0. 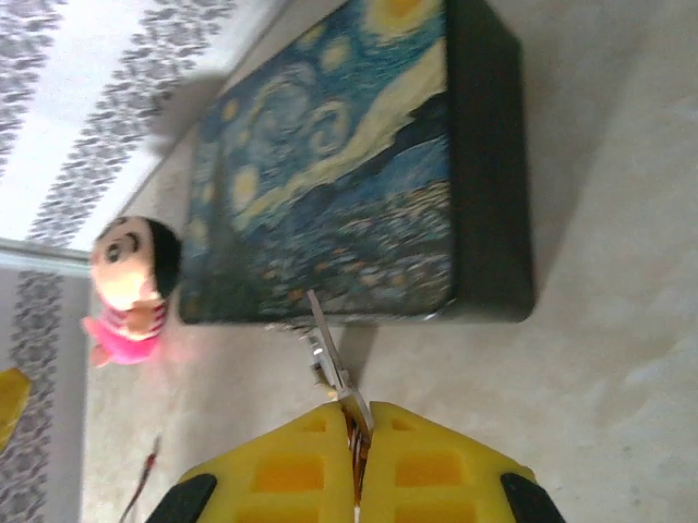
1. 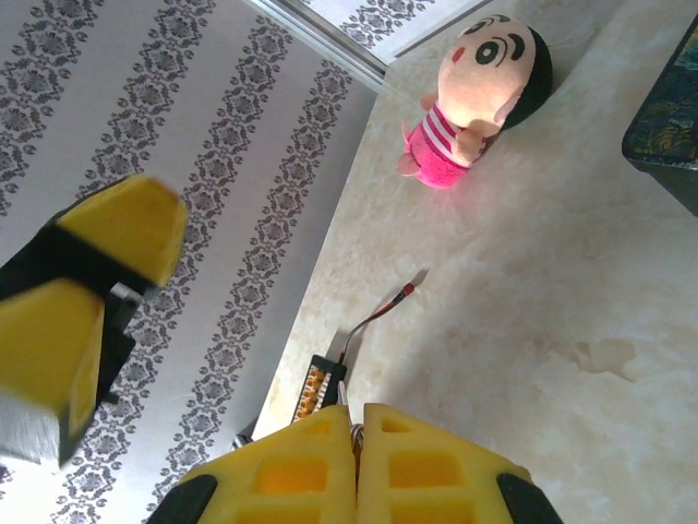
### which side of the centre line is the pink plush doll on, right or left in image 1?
right

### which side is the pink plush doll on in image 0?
left

